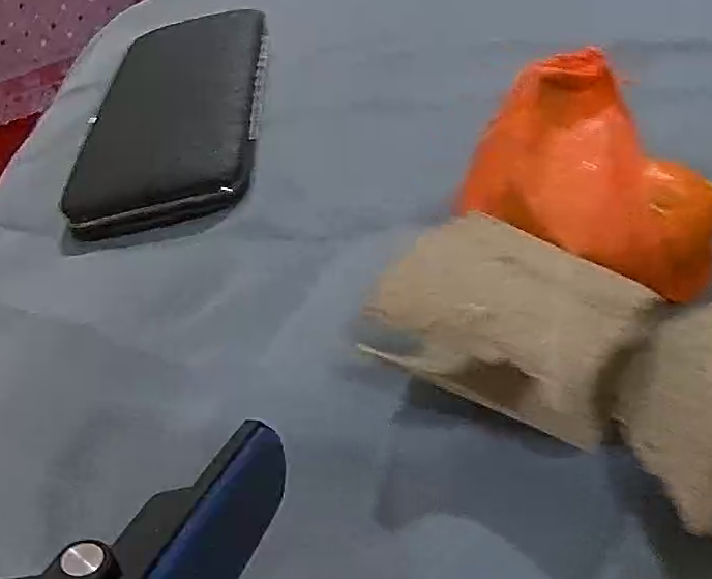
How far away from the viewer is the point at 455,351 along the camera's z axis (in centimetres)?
14.0

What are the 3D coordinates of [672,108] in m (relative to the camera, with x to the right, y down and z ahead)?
(0.131, -0.078, 0.240)

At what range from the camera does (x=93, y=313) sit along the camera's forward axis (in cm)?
20.6

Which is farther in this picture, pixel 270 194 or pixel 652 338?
pixel 270 194

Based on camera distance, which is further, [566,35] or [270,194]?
[566,35]

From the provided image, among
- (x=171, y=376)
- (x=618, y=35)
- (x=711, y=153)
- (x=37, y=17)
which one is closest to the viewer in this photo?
(x=171, y=376)

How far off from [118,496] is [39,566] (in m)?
0.032

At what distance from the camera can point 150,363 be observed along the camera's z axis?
18.8 centimetres

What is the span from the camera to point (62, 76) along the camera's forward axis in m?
0.972

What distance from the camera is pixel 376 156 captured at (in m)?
0.241

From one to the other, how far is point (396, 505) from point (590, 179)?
109 mm

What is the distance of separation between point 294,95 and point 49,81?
0.899 m

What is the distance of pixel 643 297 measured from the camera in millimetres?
134

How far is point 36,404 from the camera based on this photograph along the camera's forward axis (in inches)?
7.22

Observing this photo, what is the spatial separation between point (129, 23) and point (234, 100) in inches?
6.83

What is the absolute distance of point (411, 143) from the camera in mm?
244

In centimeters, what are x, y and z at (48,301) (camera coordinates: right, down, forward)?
(-11.4, 0.6, 21.4)
